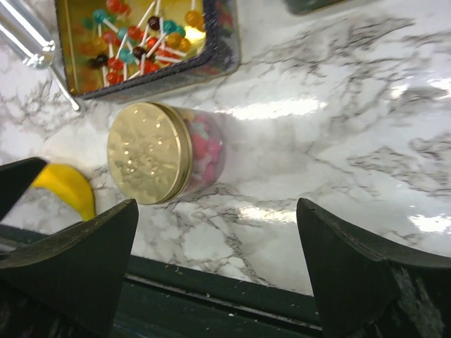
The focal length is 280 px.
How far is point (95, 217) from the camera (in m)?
0.114
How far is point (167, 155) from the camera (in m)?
0.207
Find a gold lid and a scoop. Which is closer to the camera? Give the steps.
Gold lid: at (149, 147), depth ≈ 21.5 cm
Scoop: at (27, 35), depth ≈ 33.5 cm
Compare the depths: 21.5 < 33.5
Answer: gold lid
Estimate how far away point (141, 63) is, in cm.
27.1
